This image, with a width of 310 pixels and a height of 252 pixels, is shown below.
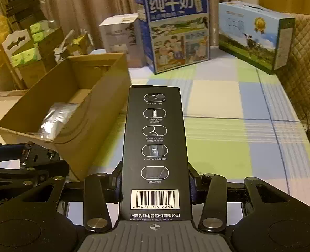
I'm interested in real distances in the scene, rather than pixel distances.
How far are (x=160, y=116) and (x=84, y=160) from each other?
0.987 ft

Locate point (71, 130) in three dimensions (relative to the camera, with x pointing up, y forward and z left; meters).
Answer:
(-0.009, 0.330, 0.150)

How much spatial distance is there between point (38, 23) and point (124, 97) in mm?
1350

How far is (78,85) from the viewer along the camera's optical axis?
637 mm

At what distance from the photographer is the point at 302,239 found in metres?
0.040

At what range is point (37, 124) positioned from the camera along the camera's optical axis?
474 millimetres

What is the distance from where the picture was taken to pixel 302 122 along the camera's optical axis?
30.00 inches

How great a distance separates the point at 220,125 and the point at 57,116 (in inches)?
16.25

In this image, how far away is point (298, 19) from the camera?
21.43 inches

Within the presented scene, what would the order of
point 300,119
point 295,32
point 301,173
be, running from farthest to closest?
point 300,119
point 295,32
point 301,173

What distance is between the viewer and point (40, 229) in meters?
0.048

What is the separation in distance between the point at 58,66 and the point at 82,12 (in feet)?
4.666

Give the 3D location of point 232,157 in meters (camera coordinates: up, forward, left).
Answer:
(-0.067, 0.378, -0.160)

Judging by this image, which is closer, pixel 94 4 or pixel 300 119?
pixel 300 119

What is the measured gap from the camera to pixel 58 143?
0.299m

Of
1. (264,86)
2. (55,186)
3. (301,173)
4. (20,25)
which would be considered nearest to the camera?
(55,186)

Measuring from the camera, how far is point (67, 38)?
4.020 feet

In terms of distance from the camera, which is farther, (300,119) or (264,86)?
(300,119)

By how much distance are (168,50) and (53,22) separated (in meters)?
1.296

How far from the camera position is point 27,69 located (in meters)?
1.176

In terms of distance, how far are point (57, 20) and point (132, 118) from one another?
2139 mm

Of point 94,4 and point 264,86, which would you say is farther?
point 94,4

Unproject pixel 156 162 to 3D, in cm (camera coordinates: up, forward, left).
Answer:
(-2.1, 11.1, -0.1)
